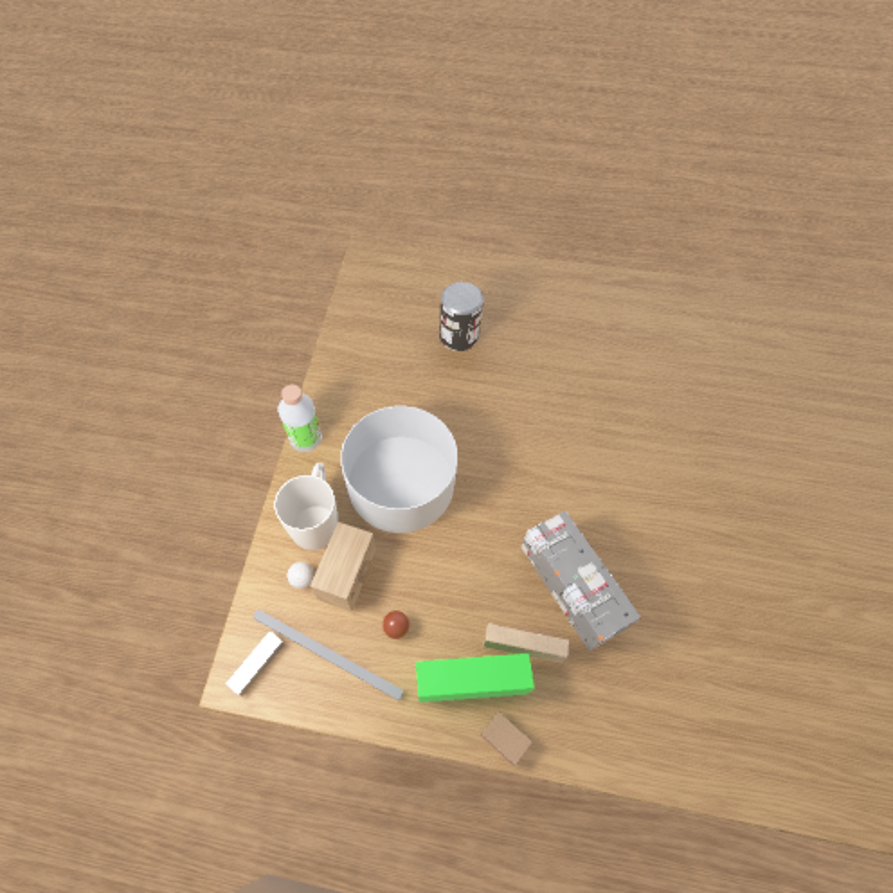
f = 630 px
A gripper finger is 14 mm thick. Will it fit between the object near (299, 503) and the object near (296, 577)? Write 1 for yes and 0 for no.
1
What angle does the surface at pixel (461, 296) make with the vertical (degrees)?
90°
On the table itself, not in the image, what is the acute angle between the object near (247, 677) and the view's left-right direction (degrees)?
55°
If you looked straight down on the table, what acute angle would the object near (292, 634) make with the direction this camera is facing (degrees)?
68°
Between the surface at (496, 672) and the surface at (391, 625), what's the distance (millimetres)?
157 mm
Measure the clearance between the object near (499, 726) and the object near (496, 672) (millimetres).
21 mm
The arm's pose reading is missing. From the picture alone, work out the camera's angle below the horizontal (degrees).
61°
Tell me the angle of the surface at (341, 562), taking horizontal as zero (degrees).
0°
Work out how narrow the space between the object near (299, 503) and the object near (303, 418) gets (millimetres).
64 mm
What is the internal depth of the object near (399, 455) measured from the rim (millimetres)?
93 mm
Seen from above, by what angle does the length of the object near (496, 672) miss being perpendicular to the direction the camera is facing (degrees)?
6°
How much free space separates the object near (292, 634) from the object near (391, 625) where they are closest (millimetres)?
54 mm
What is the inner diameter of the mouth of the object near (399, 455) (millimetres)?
174 mm
